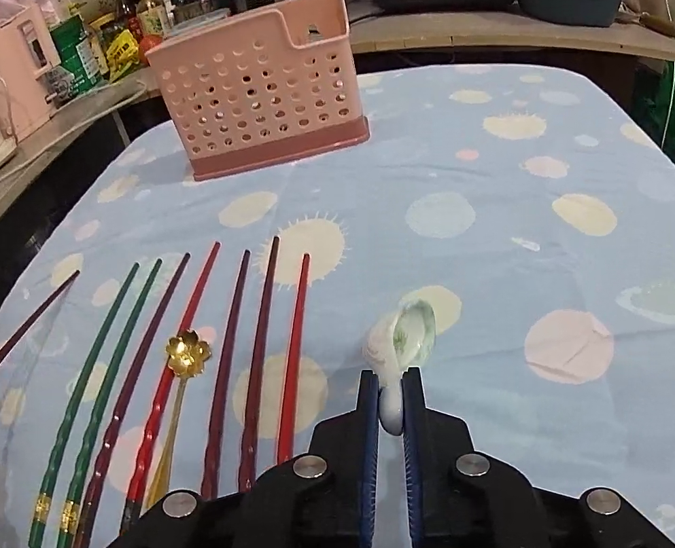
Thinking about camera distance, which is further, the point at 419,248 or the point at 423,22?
the point at 423,22

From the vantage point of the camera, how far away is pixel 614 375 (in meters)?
0.17

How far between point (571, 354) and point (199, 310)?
228mm

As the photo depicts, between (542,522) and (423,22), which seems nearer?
(542,522)

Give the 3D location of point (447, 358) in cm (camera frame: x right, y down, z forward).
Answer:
(5.5, 4.3, 20.4)

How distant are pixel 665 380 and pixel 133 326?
33.2 centimetres

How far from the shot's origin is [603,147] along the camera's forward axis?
31.3cm

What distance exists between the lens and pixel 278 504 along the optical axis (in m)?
0.07

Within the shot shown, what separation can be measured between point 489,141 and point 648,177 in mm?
147

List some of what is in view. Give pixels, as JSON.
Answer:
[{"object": "ceramic spoon", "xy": [410, 344]}]

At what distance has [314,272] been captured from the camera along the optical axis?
27.3 cm

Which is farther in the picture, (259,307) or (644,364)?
(259,307)

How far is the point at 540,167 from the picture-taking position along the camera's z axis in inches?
11.91

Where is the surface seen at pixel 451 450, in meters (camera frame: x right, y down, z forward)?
(0.024, 0.038, 0.082)

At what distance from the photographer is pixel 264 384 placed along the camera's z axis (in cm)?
22.1

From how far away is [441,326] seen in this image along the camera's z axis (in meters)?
0.22

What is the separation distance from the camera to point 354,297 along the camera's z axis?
25.0 centimetres

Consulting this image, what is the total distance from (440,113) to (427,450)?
1.295 ft
